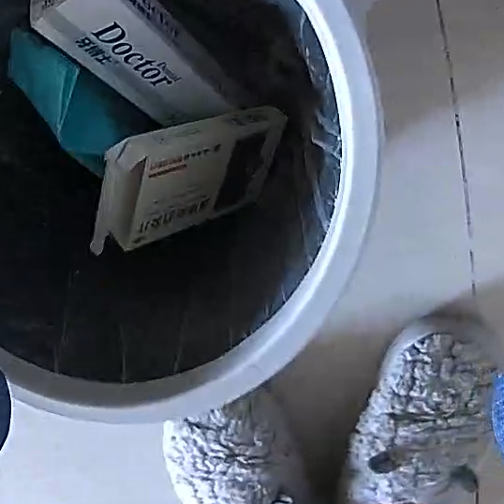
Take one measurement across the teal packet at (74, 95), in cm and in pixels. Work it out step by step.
Actual size ~ 3.6 cm
Edge pixels: (50, 130), (90, 73)
Size in the image = sqrt((90 - 50)**2 + (130 - 73)**2) = 70 px
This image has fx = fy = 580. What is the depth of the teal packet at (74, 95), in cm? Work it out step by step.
Depth = focal length * actual size / size in the image = 580 * 3.6 / 70 = 29.8 cm
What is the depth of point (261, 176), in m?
0.350
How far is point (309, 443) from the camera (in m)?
0.511
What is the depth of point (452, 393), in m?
0.444
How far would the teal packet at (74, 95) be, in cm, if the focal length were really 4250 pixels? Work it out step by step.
Depth = focal length * actual size / size in the image = 4250 * 3.6 / 70 = 218.6 cm
